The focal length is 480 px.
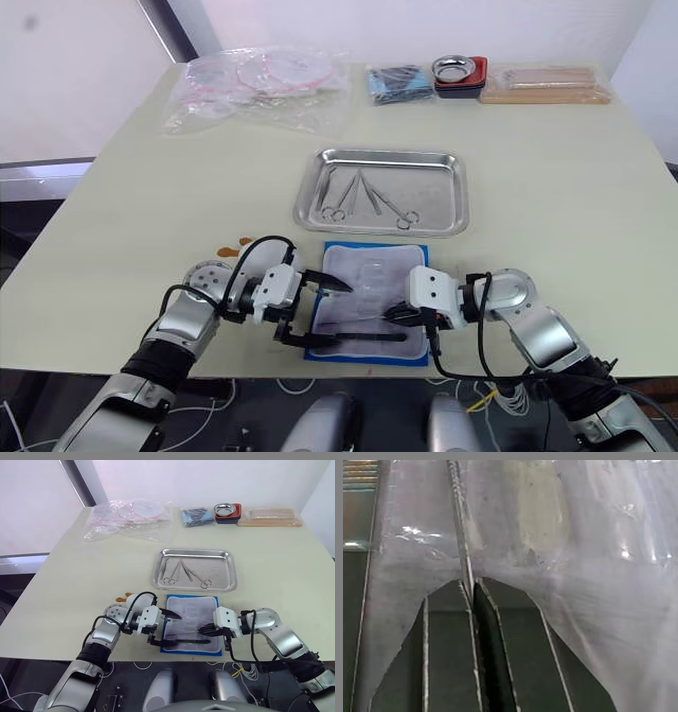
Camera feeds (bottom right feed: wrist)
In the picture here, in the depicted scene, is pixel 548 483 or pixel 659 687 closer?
pixel 659 687

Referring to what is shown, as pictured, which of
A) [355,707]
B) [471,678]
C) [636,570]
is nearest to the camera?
[471,678]

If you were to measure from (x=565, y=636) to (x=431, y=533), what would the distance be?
0.125ft

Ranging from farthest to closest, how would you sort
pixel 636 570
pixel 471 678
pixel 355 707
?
pixel 636 570, pixel 355 707, pixel 471 678

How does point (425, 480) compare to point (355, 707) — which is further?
point (425, 480)

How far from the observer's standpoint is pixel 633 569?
4.41 inches

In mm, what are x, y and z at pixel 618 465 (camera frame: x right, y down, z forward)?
(27, -30, 125)

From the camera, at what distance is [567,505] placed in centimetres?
11.8

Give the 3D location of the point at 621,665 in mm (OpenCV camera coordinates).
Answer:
(22, 16, 101)

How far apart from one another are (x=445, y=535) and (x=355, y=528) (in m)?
0.022

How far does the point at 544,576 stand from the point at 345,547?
0.046 metres

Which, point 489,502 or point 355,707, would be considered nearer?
point 355,707

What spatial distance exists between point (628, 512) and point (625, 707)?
0.046 m

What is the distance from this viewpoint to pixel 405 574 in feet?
0.346

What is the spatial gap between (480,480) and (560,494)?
0.066 feet

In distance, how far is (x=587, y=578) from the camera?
0.110 metres

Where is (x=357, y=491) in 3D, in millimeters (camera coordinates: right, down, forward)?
(-38, -24, 115)

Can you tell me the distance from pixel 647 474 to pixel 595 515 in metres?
0.019

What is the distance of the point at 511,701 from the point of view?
6.4 cm

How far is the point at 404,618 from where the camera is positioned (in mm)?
100

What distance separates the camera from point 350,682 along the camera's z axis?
0.092m

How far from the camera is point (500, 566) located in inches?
4.26

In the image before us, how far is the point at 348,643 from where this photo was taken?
96 mm
